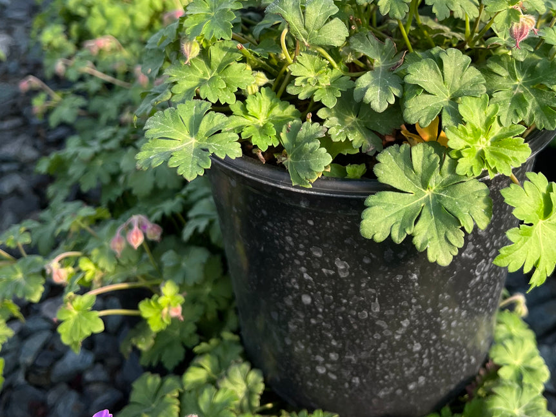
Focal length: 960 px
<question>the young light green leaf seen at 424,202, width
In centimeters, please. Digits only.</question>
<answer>5.0</answer>
